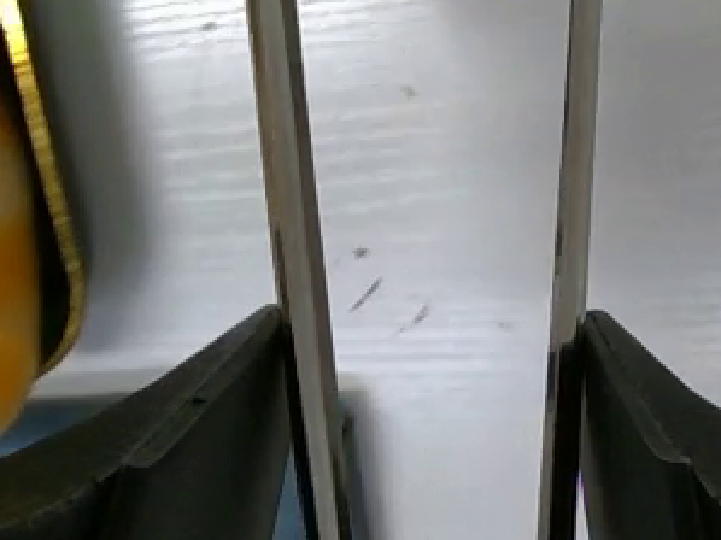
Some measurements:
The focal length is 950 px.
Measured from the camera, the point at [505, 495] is 253 millimeters away.
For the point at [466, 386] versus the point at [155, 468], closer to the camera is the point at [155, 468].
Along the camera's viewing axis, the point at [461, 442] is 249 millimeters out.
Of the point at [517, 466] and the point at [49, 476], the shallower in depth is the point at [49, 476].
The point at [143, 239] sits 243 millimeters from the camera.
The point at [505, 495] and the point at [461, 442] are 20 millimeters apart.
